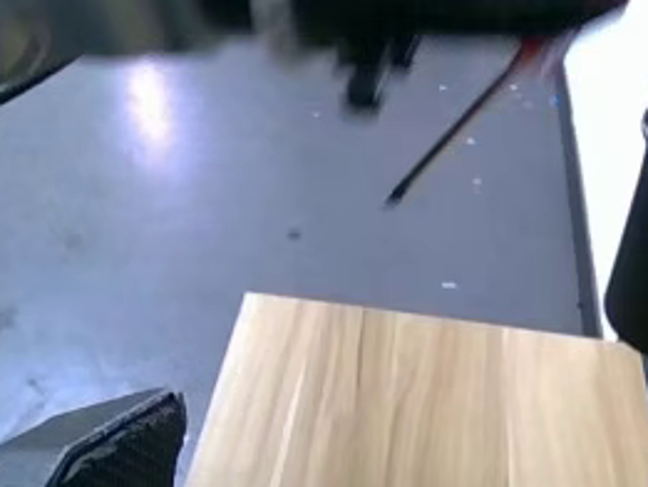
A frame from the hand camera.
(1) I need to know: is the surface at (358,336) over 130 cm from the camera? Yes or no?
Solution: No
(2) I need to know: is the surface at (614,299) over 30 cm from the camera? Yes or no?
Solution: Yes
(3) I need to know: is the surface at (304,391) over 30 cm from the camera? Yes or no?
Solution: Yes
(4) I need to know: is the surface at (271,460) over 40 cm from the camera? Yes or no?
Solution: Yes
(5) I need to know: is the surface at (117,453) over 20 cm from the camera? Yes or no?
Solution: No
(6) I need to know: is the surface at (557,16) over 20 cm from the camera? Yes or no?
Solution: Yes
